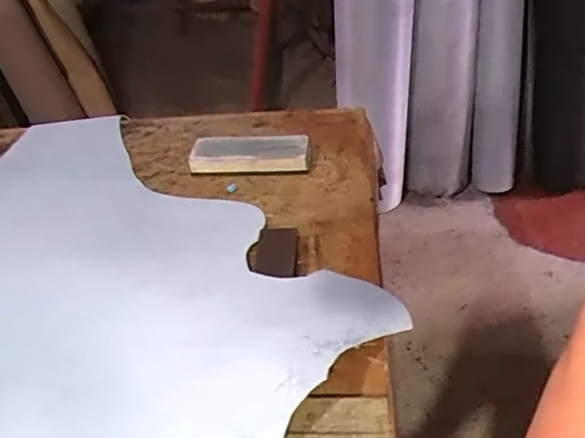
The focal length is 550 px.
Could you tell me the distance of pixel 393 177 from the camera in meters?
1.905

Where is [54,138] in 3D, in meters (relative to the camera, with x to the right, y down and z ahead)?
(-0.432, -0.146, 0.994)

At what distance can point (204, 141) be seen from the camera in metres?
0.869

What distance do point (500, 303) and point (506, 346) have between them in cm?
15.0

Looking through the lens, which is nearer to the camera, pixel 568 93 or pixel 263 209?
pixel 263 209

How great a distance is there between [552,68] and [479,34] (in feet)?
1.098

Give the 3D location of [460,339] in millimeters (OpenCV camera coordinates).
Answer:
(470, 338, 1533)

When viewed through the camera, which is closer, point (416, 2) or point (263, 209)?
point (263, 209)

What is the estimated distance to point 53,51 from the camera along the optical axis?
231.1 centimetres

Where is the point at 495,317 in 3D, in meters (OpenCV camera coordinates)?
(0.590, 0.285, 1.592)

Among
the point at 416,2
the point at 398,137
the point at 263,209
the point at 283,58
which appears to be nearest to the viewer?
the point at 263,209

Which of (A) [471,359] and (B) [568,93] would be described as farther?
(B) [568,93]

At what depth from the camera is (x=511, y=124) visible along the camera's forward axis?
6.361 ft

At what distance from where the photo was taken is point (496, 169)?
6.457 feet

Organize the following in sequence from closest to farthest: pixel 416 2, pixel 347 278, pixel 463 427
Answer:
pixel 347 278 → pixel 463 427 → pixel 416 2

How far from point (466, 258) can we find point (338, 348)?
1336 millimetres

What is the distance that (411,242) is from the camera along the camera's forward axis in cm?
185.1

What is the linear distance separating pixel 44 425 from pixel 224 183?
414 mm

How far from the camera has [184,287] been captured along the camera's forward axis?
650 mm

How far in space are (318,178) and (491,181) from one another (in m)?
1.351

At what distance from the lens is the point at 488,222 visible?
6.132 ft

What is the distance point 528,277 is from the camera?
1685 millimetres

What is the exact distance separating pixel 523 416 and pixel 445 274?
1.597 feet
